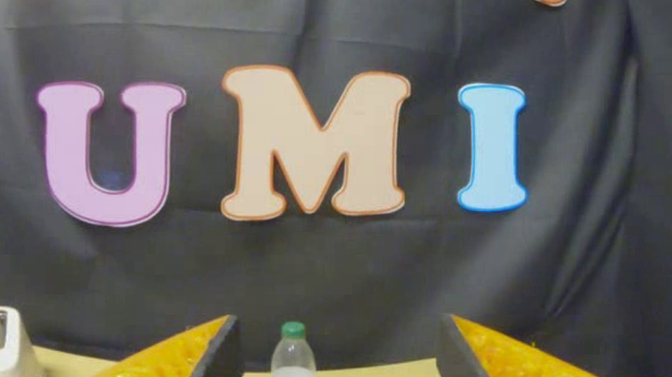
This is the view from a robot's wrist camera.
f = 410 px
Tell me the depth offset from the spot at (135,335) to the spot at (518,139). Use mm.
113 mm.
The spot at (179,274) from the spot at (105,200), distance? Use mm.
207 mm.
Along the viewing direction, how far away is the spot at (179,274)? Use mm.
713 mm.
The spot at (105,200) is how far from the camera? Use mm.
668 mm.
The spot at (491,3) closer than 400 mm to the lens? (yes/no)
No.
